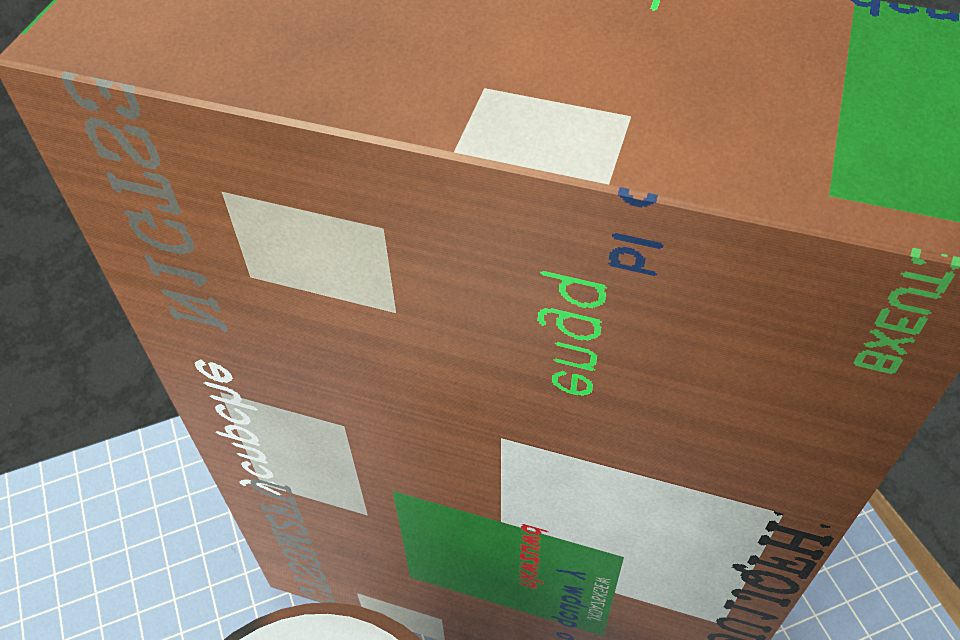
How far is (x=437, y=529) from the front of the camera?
0.811 ft

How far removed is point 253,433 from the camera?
9.27 inches

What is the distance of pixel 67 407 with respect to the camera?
1.441 m

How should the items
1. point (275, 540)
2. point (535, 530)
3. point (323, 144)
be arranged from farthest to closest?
point (275, 540) → point (535, 530) → point (323, 144)

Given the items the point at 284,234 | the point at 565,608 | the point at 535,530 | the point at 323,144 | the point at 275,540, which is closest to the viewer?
the point at 323,144

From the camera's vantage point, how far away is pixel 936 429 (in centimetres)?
139.0

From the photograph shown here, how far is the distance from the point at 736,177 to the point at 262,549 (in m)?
0.224

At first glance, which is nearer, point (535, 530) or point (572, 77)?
point (572, 77)

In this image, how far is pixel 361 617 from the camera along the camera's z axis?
0.207m

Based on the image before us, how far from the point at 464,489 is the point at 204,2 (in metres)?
0.121

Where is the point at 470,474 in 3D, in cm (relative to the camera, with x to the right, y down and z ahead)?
(-0.2, 3.5, 21.6)

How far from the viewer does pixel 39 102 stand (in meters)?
0.157

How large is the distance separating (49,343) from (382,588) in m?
1.385

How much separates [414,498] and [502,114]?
0.402ft

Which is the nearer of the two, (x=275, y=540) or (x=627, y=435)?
(x=627, y=435)

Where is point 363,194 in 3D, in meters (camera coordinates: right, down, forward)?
(-0.019, -0.020, 0.149)

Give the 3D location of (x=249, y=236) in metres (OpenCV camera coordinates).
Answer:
(-0.041, -0.015, 0.168)

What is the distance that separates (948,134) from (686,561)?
0.116m

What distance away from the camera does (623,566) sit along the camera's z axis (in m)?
0.229

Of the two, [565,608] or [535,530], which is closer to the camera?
[535,530]

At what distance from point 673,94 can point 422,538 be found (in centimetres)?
15.3

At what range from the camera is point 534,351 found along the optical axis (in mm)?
169

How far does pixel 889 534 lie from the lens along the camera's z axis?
1.129 feet
